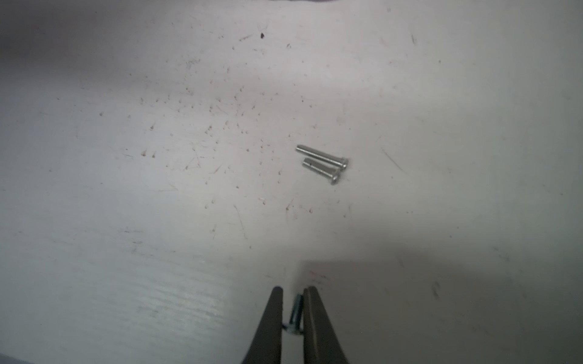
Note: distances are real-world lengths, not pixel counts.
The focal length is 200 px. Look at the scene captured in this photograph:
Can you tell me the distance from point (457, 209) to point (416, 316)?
2.40 inches

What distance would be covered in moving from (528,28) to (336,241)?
20.3 centimetres

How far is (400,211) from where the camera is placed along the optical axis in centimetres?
12.0

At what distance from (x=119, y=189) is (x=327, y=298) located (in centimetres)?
13.6

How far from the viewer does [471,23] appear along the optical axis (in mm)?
150

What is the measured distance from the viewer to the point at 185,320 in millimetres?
108

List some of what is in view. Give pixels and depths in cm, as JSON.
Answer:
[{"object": "single screw", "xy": [297, 310], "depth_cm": 10.6}]

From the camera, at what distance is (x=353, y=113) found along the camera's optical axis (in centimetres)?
13.4

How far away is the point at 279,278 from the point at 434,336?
0.276 feet

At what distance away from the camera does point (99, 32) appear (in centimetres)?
15.1

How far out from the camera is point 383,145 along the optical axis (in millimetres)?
129

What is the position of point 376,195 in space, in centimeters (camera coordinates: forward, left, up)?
(12.2, -5.1, -0.8)

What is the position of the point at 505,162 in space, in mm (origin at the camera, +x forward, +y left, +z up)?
(126, -132, 10)

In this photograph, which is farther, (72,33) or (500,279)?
(72,33)

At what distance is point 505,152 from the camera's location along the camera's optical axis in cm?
12.7

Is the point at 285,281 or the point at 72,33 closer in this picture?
the point at 285,281

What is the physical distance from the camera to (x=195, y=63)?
144mm

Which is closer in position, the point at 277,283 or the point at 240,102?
the point at 277,283
